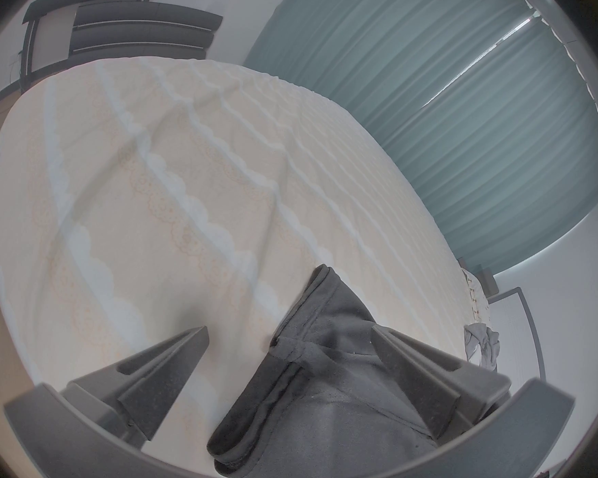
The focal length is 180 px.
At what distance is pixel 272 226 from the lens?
15.5 cm

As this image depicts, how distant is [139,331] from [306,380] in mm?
109

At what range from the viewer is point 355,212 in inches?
10.73

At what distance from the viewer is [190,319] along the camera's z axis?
3.29 inches

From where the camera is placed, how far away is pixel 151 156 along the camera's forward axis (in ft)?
0.357

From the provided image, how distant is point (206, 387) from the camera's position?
70 millimetres

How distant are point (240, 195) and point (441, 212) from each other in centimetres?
173.1

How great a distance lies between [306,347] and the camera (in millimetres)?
115

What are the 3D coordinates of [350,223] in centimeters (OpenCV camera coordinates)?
(7.2, -2.1, 24.4)

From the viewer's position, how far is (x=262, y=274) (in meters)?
0.129

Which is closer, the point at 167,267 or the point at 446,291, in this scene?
the point at 167,267

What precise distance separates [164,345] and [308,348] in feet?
0.307

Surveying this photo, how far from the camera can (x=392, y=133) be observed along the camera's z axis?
1210 millimetres

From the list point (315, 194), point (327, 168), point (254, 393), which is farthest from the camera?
point (327, 168)

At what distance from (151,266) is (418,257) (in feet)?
1.619

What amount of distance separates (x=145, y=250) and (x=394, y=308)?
27.7 cm

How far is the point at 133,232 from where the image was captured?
0.269 feet

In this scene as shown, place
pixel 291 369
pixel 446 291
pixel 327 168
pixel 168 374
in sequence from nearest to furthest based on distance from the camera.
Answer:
pixel 168 374 → pixel 291 369 → pixel 327 168 → pixel 446 291

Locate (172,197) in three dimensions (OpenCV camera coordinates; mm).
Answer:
(-91, -30, 108)

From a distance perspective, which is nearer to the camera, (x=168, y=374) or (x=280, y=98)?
(x=168, y=374)

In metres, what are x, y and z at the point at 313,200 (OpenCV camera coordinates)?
(0.018, -0.047, 0.215)
